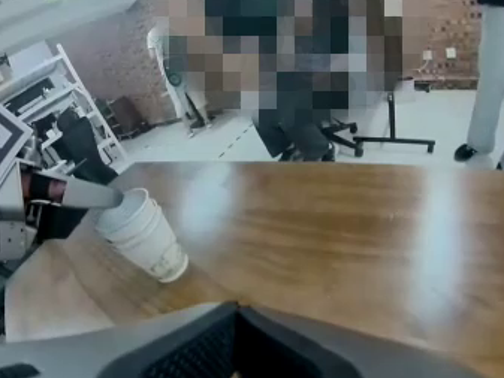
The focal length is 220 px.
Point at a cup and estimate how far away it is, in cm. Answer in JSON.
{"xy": [147, 236], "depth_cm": 24.6}
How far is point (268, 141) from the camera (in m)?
1.60
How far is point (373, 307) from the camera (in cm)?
17.3
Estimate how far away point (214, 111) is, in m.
3.67
